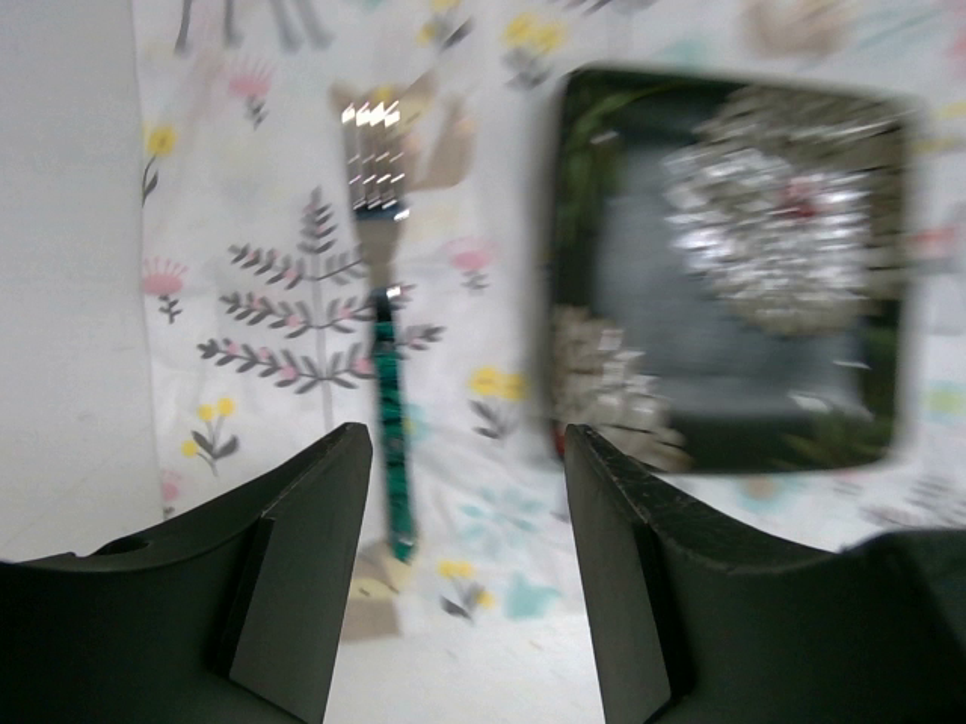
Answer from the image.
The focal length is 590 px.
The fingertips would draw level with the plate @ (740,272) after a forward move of 150 mm.
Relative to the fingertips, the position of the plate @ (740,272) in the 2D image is higher.
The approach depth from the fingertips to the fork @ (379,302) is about 122 mm.
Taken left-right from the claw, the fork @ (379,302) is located 45 mm to the left.
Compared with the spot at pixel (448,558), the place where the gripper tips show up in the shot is higher.
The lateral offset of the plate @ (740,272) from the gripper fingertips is 138 mm to the right.
